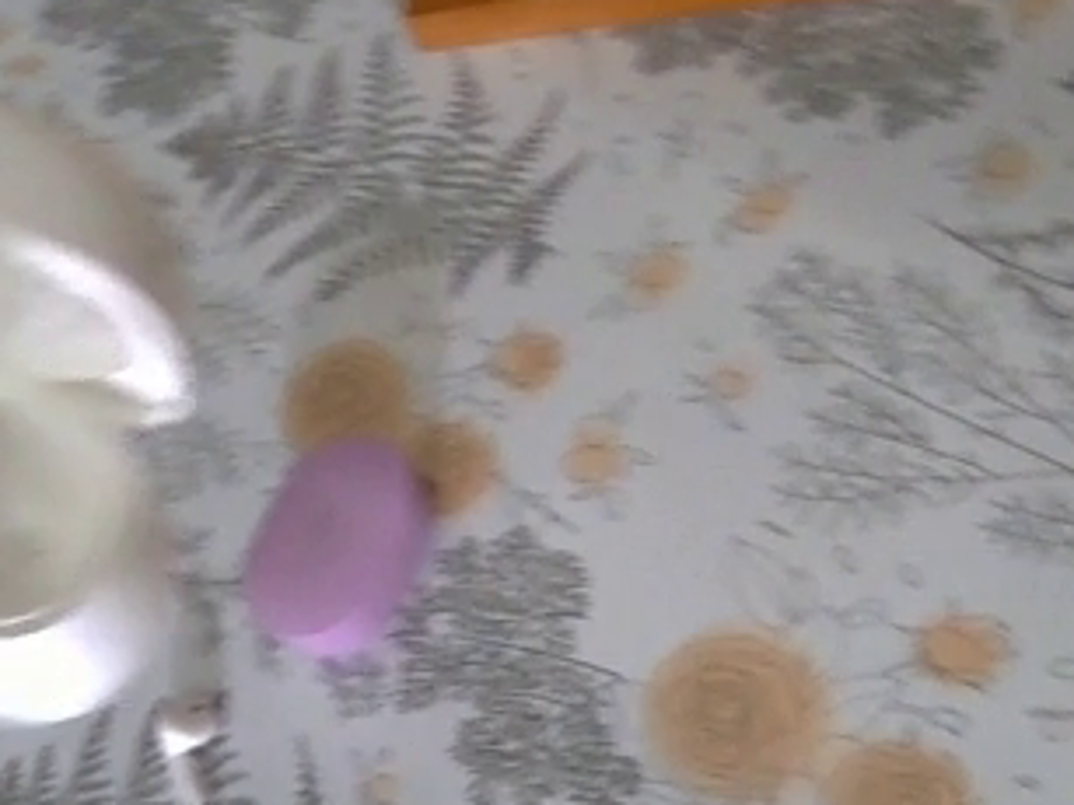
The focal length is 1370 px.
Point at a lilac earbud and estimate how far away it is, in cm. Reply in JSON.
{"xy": [341, 540], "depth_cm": 36.2}
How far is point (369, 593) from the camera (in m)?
0.36
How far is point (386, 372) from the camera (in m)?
0.41
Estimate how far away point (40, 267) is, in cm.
9.7
